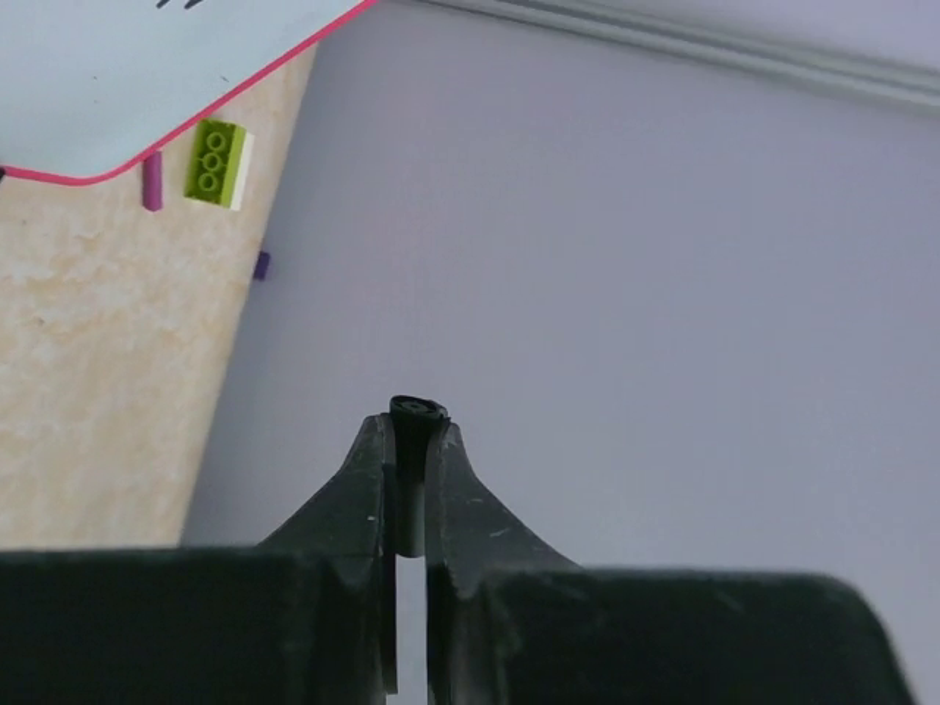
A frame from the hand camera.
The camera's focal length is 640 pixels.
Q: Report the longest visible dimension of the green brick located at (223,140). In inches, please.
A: About 2.5 inches.
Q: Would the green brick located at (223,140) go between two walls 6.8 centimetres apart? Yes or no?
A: Yes.
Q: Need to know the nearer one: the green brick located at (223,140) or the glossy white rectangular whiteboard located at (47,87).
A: Pretty sure it's the glossy white rectangular whiteboard.
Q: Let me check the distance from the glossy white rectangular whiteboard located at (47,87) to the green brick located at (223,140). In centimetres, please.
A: The distance is about 25.5 centimetres.
